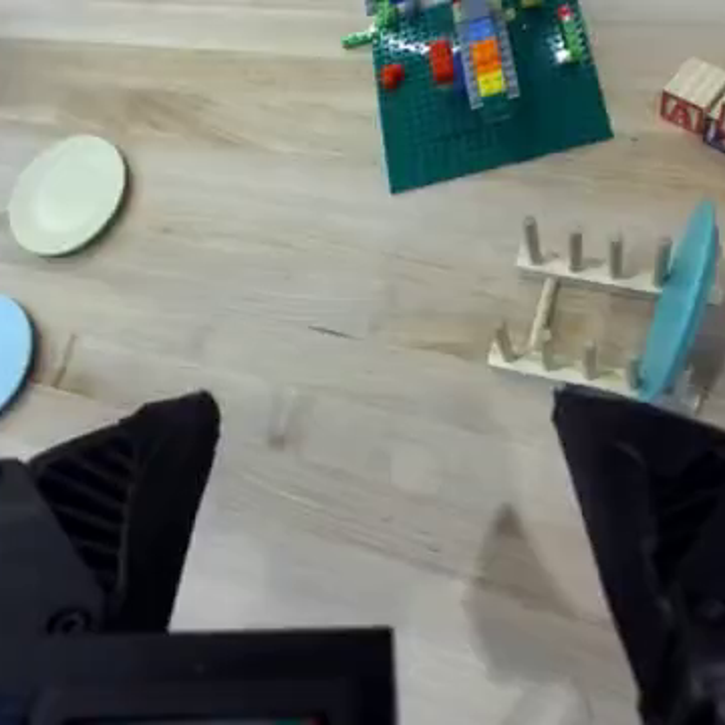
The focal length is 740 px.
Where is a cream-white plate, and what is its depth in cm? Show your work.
Location: (65, 200)
Endpoints: (20, 243), (115, 148)
Span in pixels = sqrt((115 - 20)**2 + (243 - 148)**2) = 134 px
Physical span ~ 11.5 cm
Distance = focal length * physical span / span in pixels = 740 * 11.5 / 134 = 63.5 cm
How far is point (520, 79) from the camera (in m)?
0.54
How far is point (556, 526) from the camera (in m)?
0.43
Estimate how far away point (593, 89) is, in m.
0.52
